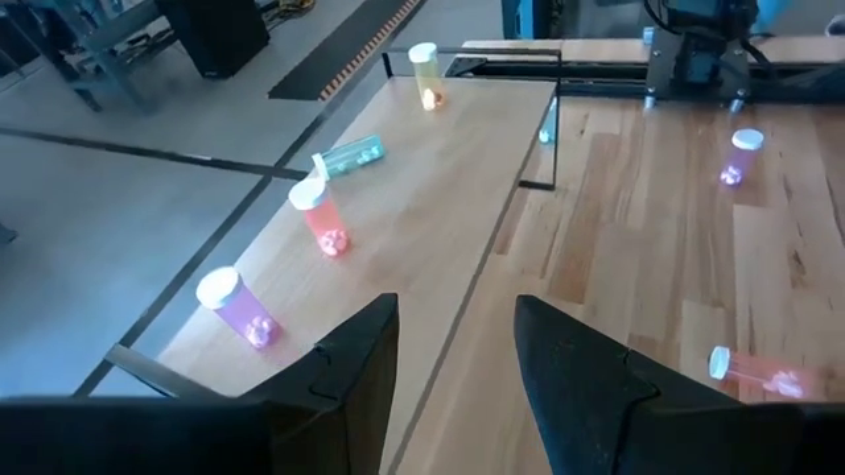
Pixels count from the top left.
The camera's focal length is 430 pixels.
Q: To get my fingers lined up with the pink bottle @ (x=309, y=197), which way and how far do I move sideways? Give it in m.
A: About 0.091 meters left.
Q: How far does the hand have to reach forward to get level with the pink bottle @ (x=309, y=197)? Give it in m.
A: About 0.193 meters along the axis.
